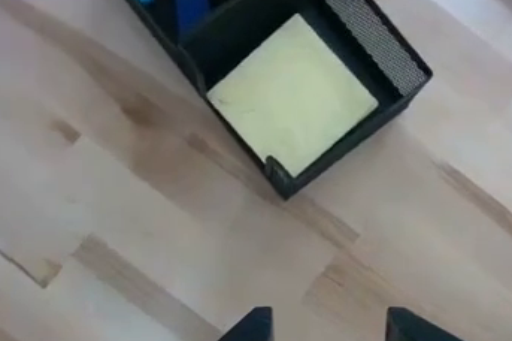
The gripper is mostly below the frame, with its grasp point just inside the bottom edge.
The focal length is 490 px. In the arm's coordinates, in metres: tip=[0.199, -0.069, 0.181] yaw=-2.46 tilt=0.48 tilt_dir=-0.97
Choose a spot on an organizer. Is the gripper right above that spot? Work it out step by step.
Organizer: at (345, 38)
Where the gripper would land: (298, 310)
Offset right in the image: about 0.029 m
Offset up in the image: about 0.174 m
Image right, in the arm's axes = (cos(yaw), sin(yaw)) = (cos(-2.46), sin(-2.46)) = (-0.777, -0.630)
Image up, in the arm's axes = (-sin(yaw), cos(yaw)) = (0.630, -0.777)
Move = offset right * image right + offset up * image up = 0.029 * (-0.777, -0.630) + 0.174 * (0.630, -0.777) = (0.087, -0.153) m
Target = tip + move = (0.199, -0.069) + (0.087, -0.153) = (0.286, -0.222) m
Distance to move = sqrt(0.087^2 + (-0.153)^2) = 0.176 m
Lined up (within 0.02 m)? 0.176 >= 0.02, so no
